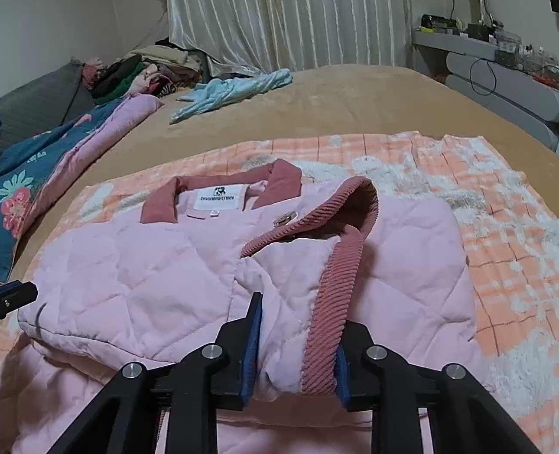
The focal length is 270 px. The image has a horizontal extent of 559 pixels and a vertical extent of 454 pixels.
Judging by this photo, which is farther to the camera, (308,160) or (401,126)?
(401,126)

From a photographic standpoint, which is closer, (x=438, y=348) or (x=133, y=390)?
(x=133, y=390)

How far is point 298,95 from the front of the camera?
819 millimetres

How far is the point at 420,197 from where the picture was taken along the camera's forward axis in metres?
0.302

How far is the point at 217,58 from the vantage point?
210.3cm

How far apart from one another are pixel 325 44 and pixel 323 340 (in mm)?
2605

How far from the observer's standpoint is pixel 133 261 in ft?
0.685

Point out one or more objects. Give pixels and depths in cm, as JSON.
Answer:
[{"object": "tan bed", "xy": [382, 95], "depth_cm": 71.8}, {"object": "light blue garment", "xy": [231, 95], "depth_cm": 87.4}]

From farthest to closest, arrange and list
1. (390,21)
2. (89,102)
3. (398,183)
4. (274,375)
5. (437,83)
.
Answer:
(390,21) → (89,102) → (437,83) → (398,183) → (274,375)

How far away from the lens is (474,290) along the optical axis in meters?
0.199

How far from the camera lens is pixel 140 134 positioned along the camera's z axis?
2.922ft

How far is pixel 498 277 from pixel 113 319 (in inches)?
13.86

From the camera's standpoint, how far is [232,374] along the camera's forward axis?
6.6 cm

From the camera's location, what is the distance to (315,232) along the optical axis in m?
0.142

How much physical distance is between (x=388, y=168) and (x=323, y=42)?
2.295m

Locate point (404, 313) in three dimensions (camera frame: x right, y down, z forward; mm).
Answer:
(86, 59, 161)

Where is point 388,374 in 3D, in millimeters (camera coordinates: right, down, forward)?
(29, 41, 60)

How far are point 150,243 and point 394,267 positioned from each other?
0.690 feet
